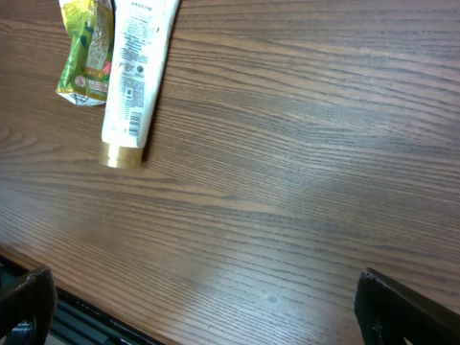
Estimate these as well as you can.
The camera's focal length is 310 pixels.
Operator: Zoomed in at the top of this image and scrolling down, which of the white tube or the green packet near 83,71 comes into view first?
Robot: The white tube
Operator: To tow the green packet near 83,71 toward the nearer side edge of the picture, do you pull it right?
Robot: No
Operator: Which side of the photo is the white tube on, left or right?
Robot: Left
